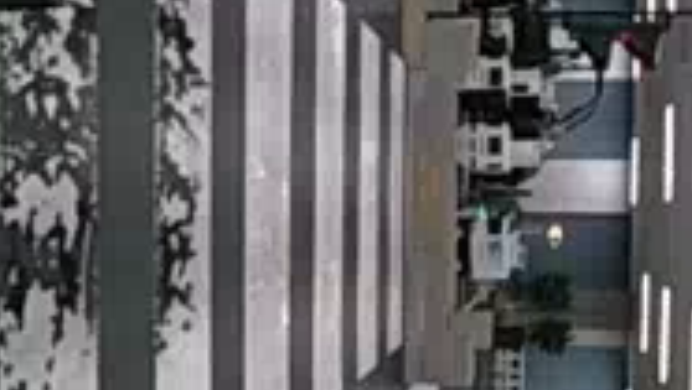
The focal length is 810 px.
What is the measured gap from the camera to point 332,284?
440.2 cm

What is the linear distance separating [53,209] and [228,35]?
1.248m

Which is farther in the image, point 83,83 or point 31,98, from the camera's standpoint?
point 83,83

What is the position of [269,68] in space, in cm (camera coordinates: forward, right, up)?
(345.3, -32.0, 53.1)

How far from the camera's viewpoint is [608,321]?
13.237m

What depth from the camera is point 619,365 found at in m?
13.169

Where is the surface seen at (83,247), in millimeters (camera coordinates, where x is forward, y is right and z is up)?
(2096, -677, -137)

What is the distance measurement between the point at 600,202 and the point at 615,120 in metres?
1.379

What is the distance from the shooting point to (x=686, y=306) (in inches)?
343.20

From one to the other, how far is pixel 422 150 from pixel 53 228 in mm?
5216

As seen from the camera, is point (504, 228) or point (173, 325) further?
point (504, 228)

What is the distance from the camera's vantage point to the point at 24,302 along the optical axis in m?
1.860

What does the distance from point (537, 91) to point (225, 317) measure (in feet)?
24.917

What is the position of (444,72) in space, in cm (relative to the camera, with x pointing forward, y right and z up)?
(708.3, 86.1, 106.2)

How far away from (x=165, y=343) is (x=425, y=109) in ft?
15.789

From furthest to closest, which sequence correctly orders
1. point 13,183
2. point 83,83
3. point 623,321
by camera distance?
point 623,321, point 83,83, point 13,183

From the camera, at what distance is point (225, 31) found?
9.809 feet

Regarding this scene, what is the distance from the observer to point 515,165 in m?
9.635

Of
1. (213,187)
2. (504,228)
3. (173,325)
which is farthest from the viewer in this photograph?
(504,228)

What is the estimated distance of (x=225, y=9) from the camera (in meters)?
2.990

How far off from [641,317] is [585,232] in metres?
1.752

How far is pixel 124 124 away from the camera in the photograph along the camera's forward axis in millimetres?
2308

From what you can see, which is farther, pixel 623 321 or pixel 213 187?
pixel 623 321
